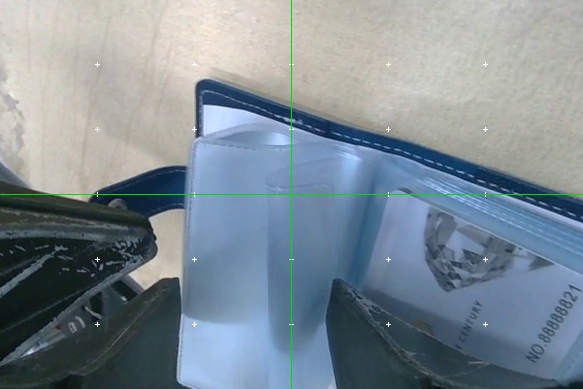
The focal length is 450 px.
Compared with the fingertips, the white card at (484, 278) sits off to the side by 0.061 m right.
